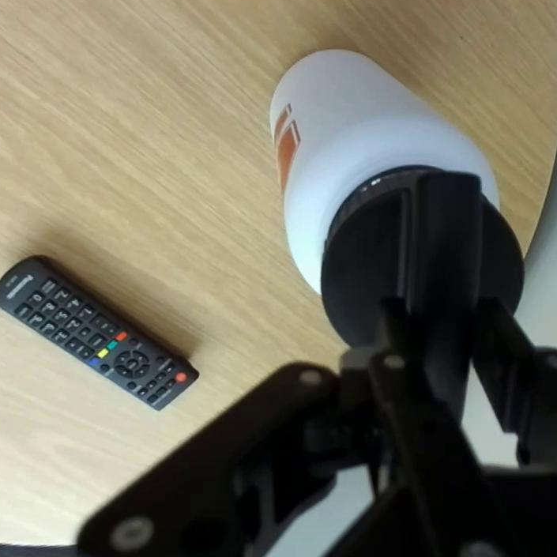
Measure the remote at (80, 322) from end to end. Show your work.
Physical size ≈ 15.5 cm
Endpoints: (8, 271), (179, 393)
Apparent size = √((179 - 8)² + (393 - 271)²) = 210 px
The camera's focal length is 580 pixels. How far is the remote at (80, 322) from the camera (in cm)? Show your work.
Depth = focal length · physical size / apparent size = 580 · 15.5 / 210 = 42.8 cm
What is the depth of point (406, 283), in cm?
16.3
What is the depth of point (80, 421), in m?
0.501
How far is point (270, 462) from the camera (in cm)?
10.1
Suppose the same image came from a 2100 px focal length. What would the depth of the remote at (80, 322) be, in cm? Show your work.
Depth = focal length · physical size / apparent size = 2100 · 15.5 / 210 = 155.0 cm
